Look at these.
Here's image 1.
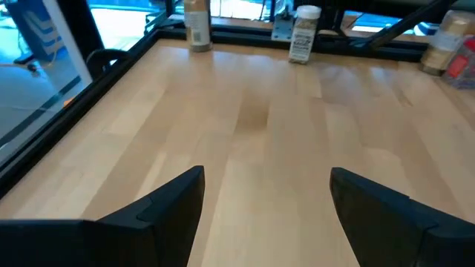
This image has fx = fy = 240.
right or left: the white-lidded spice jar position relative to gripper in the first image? Right.
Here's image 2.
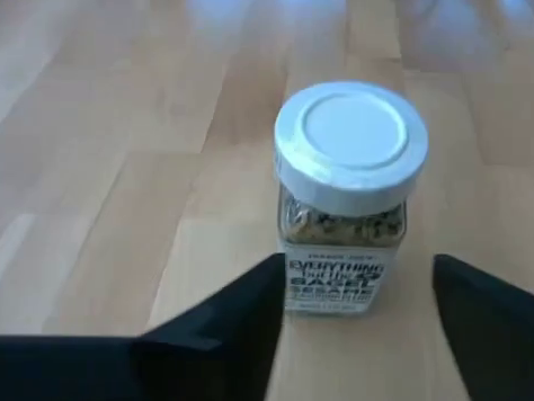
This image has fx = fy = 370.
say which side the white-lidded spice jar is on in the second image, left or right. Right.
